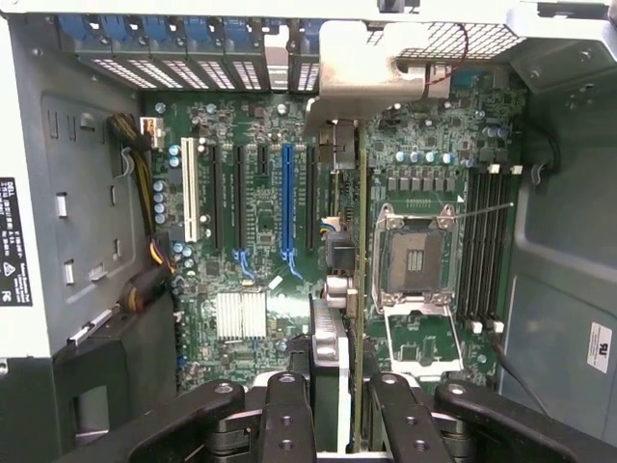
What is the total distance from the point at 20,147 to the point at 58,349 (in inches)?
4.16

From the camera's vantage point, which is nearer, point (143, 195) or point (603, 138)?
point (603, 138)

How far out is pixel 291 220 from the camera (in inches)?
12.99

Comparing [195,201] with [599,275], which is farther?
[195,201]

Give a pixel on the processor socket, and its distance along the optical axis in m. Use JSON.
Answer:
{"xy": [415, 256], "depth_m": 0.343}

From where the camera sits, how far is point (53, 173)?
0.198 m

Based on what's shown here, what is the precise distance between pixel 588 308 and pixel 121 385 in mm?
313

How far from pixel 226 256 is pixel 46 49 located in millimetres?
193

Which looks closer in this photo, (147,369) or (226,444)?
(226,444)

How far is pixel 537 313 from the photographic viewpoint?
1.033ft

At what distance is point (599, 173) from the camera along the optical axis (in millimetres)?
255

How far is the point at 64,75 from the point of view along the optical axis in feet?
0.677

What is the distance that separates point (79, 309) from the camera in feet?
0.726

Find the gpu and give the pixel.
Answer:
(355, 251)

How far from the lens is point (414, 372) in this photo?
0.308 metres

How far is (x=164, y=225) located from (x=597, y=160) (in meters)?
0.332

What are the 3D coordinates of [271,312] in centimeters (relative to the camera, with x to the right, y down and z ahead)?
(-3.3, 6.9, 34.6)

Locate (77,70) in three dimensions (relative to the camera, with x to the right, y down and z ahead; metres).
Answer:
(-0.134, -0.097, 0.219)

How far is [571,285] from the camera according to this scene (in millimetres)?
279

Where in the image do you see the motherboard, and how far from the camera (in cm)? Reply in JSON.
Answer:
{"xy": [251, 251], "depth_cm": 33.6}
